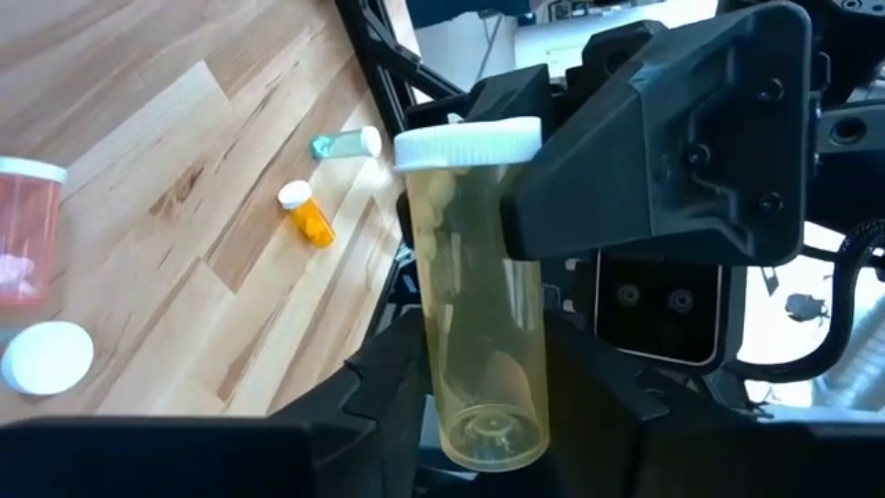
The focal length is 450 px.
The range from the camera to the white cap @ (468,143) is 8.0 cm.
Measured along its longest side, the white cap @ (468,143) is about 2.7 cm.
